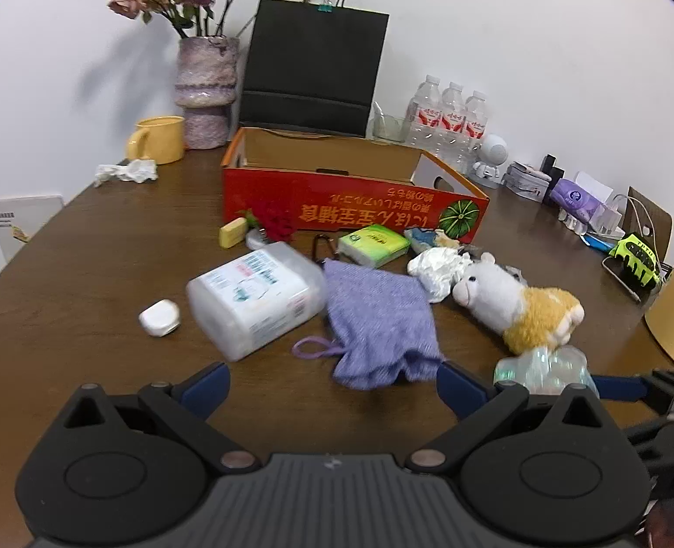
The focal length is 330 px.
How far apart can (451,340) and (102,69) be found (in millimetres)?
917

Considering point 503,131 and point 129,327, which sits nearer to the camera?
point 129,327

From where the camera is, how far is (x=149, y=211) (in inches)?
14.33

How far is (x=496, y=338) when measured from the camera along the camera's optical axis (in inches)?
10.89

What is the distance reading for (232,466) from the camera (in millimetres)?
55

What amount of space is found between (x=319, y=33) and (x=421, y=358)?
59.7cm

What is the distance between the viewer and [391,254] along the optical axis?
33.8 centimetres

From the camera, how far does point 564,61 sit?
0.599m

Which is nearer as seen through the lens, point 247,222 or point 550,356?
point 550,356

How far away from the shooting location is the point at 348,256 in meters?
0.338

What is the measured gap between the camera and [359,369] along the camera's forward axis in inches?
7.98

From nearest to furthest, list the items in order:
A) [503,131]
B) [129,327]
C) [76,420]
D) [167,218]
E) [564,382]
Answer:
[76,420], [564,382], [129,327], [167,218], [503,131]

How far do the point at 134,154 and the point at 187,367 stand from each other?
16.89 inches

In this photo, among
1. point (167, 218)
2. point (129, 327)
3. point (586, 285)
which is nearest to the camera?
point (129, 327)

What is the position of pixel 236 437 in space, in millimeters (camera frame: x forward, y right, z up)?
(168, -59, -96)

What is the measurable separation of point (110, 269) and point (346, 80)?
20.59 inches

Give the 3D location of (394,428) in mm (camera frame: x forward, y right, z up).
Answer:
(191, 37, -99)

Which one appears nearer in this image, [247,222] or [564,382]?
[564,382]

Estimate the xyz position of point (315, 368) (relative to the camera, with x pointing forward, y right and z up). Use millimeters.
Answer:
(221, -15, -66)

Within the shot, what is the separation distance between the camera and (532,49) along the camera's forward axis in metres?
0.591

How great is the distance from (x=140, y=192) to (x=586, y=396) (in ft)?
1.702

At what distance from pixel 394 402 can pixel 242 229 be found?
22.4cm

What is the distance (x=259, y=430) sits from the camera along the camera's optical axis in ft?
0.572
